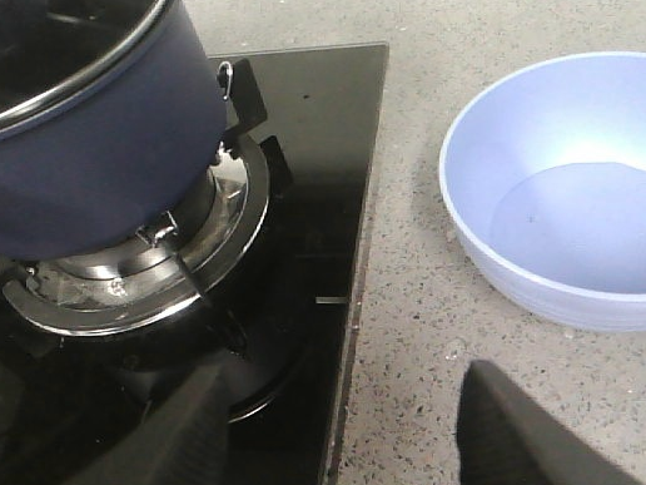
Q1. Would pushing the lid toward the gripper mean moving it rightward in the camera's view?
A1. yes

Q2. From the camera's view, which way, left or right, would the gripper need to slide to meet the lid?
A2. left

